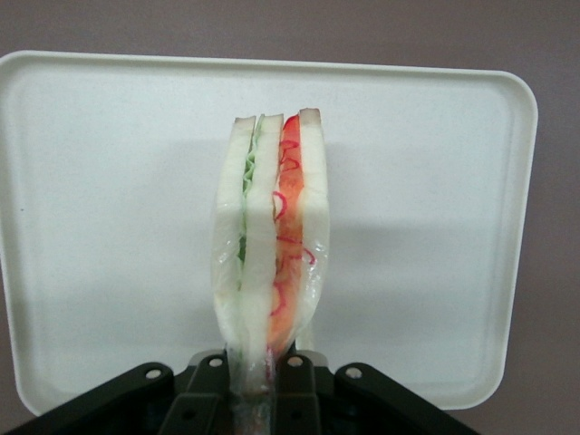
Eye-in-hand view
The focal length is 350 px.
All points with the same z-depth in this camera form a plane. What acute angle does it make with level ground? 9°
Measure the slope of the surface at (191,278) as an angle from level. 0°
